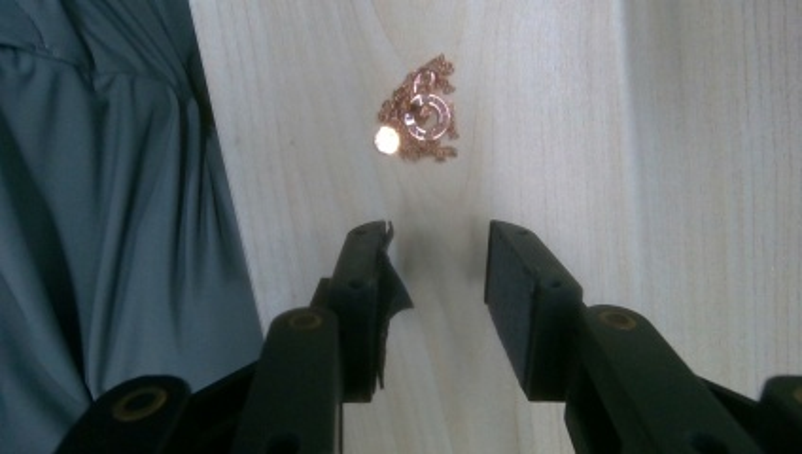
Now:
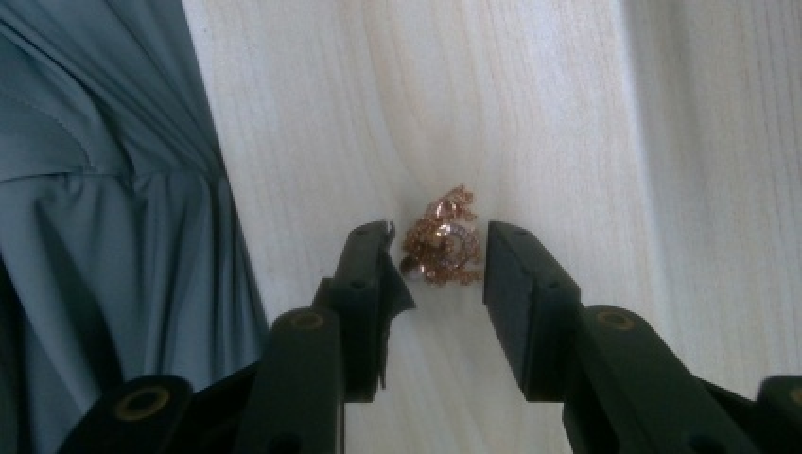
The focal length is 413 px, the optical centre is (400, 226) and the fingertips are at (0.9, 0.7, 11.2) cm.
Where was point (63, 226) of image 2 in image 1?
[11, 107]
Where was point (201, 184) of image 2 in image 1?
[169, 97]
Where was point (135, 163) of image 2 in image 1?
[95, 57]
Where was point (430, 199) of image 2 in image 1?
[409, 70]
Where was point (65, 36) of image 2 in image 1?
out of view
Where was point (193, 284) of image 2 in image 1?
[155, 198]
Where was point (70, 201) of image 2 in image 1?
[21, 80]
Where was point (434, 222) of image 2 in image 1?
[411, 94]
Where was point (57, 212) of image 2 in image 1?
[5, 90]
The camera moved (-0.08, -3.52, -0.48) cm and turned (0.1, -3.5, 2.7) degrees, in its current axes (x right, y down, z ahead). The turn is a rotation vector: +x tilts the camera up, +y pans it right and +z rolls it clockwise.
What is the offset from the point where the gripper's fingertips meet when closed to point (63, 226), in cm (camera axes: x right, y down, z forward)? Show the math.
Match in image 1: (11, 107)
Lens distortion: small
With the camera's turn undone = (11, 107) rotated by (-0.1, 3.5, -2.7) degrees = (51, 131)
Parallax in y = 131 − 226 = -95 px
Pixels from centre = 131 − 226 = -95 px
Depth = (focal length × move down − pixels from centre × move ahead) ÷ parallax = (413 × (-3.52) − (-95) × (-0.48)) ÷ (-95) = (-1453.76 − 45.6) ÷ (-95) = -1499.36 ÷ (-95) = 15.8 cm
Right of the camera ≈ -13.1 cm
Down from the camera ≈ 0.0 cm
Offset = (right, down, depth) − fingertips = (-13.1, 0.0, 15.8) − (0.9, 0.7, 11.2) = (-14.0, -0.7, 4.6) cm
Between the fingers? no
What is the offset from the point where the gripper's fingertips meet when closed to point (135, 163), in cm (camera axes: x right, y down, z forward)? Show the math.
Match in image 1: (95, 57)
Lens distortion: small
With the camera's turn undone = (95, 57) rotated by (-0.1, 3.5, -2.7) degrees = (125, 78)
Parallax in y = 78 − 163 = -85 px
Pixels from centre = 78 − 226 = -148 px
Depth = (focal length × move down − pixels from centre × move ahead) ÷ parallax = (413 × (-3.52) − (-148) × (-0.48)) ÷ (-85) = (-1453.76 − 71.04) ÷ (-85) = -1524.8 ÷ (-85) = 17.9 cm
Right of the camera = (x − centre x) × depth ÷ focal length = (135 − 400) × 17.9 ÷ 413 = -11.5 cm
Down from the camera = (y − centre y) × depth ÷ focal length = (163 − 226) × 17.9 ÷ 413 = -2.7 cm
Offset = (right, down, depth) − fingertips = (-11.5, -2.7, 17.9) − (0.9, 0.7, 11.2) = (-12.4, -3.4, 6.7) cm
Between the fingers? no
